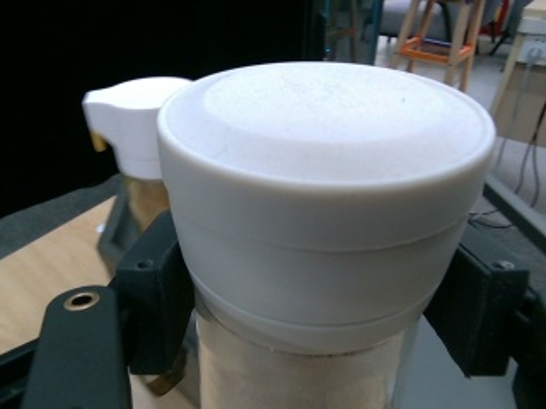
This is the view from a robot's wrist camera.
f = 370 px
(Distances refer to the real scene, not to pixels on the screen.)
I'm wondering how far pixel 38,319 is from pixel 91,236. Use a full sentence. The vector from pixel 91,236 to pixel 38,319 has a length of 14.6 cm.
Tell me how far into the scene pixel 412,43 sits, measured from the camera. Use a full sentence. The distance between the camera and pixel 412,43 comes out to 204.2 cm.
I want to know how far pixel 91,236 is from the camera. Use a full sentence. The distance from the camera to pixel 91,236 is 52.7 cm.
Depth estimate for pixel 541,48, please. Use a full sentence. The distance between the lens and pixel 541,48 is 143.0 cm.
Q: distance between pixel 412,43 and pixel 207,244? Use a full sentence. Between pixel 412,43 and pixel 207,244, the distance is 231.0 cm.
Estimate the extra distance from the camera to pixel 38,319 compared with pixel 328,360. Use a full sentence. Relative to pixel 328,360, pixel 38,319 is further back by 33.6 cm.
